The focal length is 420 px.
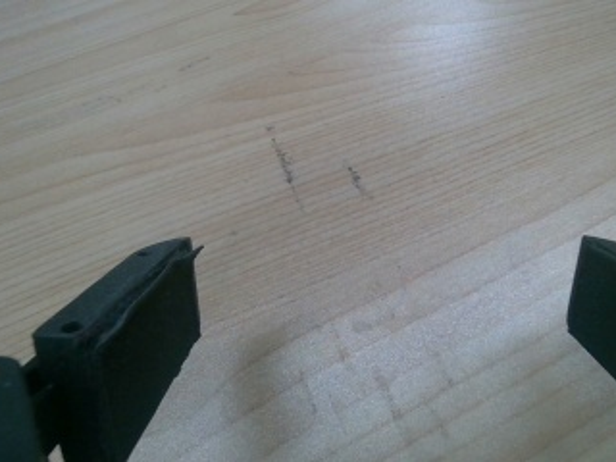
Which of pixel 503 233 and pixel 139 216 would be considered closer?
pixel 503 233

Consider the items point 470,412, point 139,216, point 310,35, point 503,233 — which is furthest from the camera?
point 310,35

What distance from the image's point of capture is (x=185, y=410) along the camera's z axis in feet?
0.376

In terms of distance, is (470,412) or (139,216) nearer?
(470,412)

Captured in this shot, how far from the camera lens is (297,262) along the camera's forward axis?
0.132 metres

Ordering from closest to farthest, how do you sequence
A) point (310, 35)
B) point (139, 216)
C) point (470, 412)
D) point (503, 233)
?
point (470, 412) → point (503, 233) → point (139, 216) → point (310, 35)

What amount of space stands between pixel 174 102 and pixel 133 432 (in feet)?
0.466

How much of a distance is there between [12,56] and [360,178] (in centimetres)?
19.0

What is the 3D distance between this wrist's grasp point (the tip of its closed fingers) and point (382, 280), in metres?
0.014

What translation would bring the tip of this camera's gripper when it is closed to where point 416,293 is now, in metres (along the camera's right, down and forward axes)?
(0.014, 0.011, 0.008)

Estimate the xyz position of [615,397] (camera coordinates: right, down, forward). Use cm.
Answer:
(7.7, 4.2, 9.8)

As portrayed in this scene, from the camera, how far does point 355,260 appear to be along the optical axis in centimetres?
12.9

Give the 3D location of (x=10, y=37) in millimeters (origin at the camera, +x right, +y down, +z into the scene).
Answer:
(-152, -99, 224)

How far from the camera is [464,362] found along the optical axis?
0.355ft

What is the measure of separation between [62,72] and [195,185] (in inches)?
4.12

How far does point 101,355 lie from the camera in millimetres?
61

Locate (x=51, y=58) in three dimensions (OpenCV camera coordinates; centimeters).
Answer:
(-12.3, -8.3, 20.9)

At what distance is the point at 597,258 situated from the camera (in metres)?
0.079

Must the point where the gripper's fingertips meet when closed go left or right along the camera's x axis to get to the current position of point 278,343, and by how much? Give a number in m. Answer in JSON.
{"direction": "left", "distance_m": 0.026}

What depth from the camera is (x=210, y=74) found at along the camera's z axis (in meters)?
0.185

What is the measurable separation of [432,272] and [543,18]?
132mm

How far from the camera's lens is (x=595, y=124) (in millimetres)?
141

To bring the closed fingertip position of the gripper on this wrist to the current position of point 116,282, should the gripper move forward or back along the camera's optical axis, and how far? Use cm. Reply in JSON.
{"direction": "back", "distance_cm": 3.9}

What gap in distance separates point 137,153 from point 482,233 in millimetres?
131

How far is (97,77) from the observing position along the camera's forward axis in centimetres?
19.6

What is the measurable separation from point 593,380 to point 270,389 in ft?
0.276
